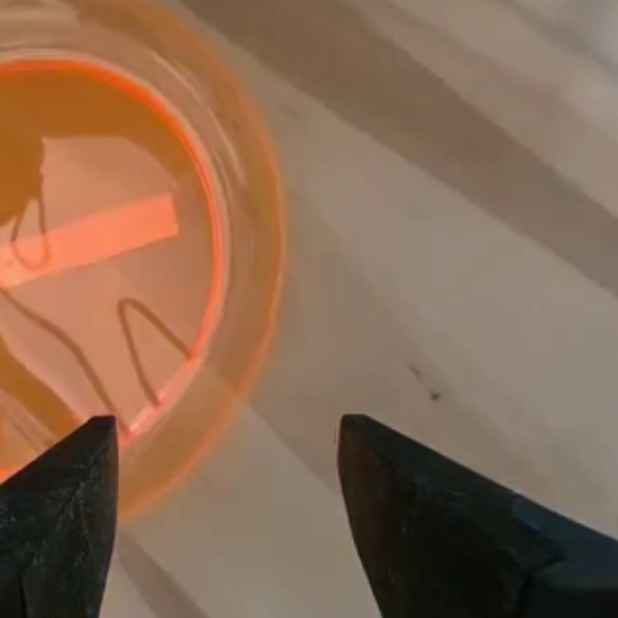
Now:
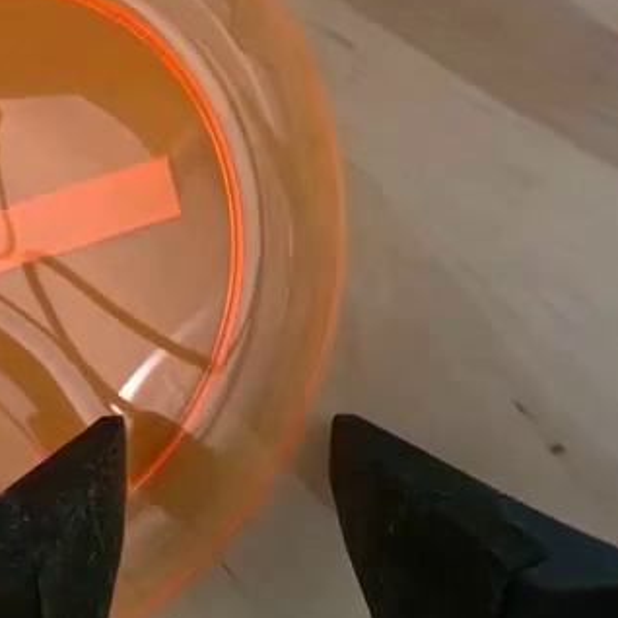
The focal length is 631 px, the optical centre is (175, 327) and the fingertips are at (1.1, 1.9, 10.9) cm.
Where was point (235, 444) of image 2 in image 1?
[211, 395]
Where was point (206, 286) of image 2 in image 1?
[193, 286]
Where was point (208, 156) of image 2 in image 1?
[199, 192]
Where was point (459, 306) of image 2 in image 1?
[367, 297]
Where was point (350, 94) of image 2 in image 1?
[293, 148]
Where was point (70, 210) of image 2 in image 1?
[97, 231]
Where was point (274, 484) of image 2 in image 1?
[240, 419]
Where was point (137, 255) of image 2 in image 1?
[143, 265]
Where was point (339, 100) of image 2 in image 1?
[283, 151]
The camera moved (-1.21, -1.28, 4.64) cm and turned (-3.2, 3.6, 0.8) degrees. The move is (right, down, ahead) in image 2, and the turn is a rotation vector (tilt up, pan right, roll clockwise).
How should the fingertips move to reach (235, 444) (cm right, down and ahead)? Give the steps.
Match in image 1: (211, 395)
Lens distortion: small
Without the rotation = (211, 395) rotated by (3.2, -3.6, -0.8) degrees = (172, 359)
Shift in y = 359 - 444 = -85 px
Pixels from centre = 359 - 327 = 32 px
Depth = (focal length × move down - pixels from centre × move ahead) / shift = (631 × (-1.28) - 32 × 4.64) / (-85) = (-807.68 - 148.48) / (-85) = -956.16 / (-85) = 11.2 cm
Right of the camera = (x - centre x) × depth / focal length = (235 - 175) × 11.2 / 631 = 1.1 cm
Down from the camera = (y - centre y) × depth / focal length = (444 - 327) × 11.2 / 631 = 2.1 cm
Offset = (right, down, depth) - fingertips = (1.1, 2.1, 11.2) - (1.1, 1.9, 10.9) = (0.0, 0.2, 0.3) cm
If I closed now, would that point be between the fingertips? yes
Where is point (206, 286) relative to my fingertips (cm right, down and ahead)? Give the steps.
Match in image 1: (193, 286)
Lens distortion: small
Without the rotation = (193, 286) rotated by (3.2, -3.6, -0.8) degrees = (152, 250)
Shift in x = 152 - 206 = -54 px
Pixels from centre = 152 - 175 = -23 px
Depth = (focal length × move right - pixels from centre × move ahead) / shift = (631 × (-1.21) - (-23) × 4.64) / (-54) = (-763.51 - (-106.72)) / (-54) = -656.79 / (-54) = 12.2 cm
Right of the camera = (x - centre x) × depth / focal length = (206 - 175) × 12.2 / 631 = 0.6 cm
Down from the camera = (y - centre y) × depth / focal length = (286 - 327) × 12.2 / 631 = -0.8 cm
Offset = (right, down, depth) - fingertips = (0.6, -0.8, 12.2) - (1.1, 1.9, 10.9) = (-0.5, -2.7, 1.3) cm
If I closed now, would that point be between the fingertips? no
